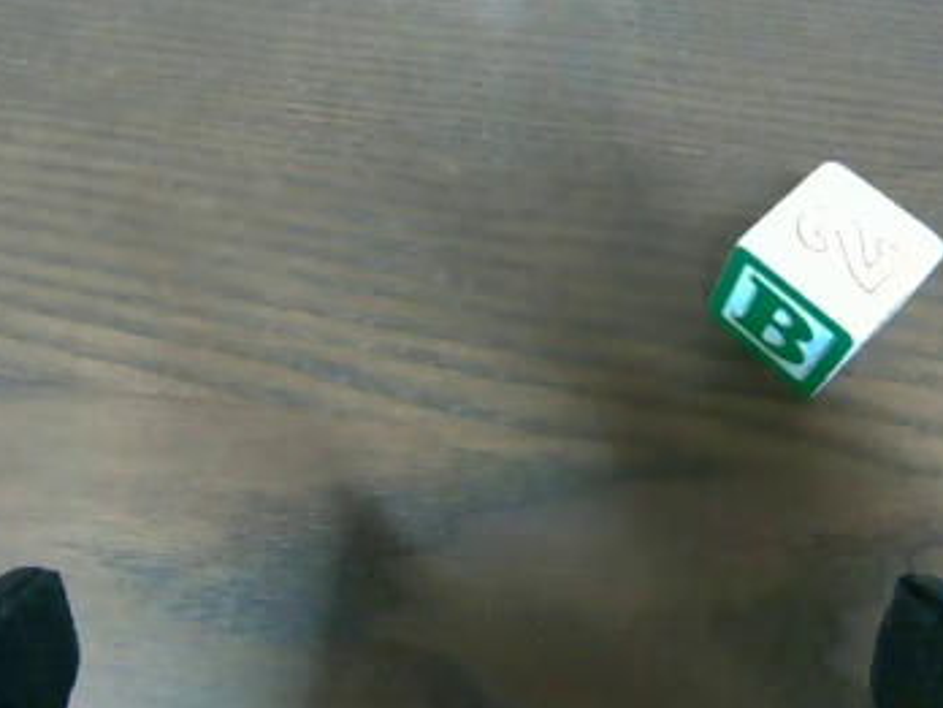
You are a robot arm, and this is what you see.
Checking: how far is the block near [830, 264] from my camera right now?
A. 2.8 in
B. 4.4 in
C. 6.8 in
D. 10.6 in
C
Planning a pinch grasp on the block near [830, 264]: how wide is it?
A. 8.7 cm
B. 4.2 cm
B
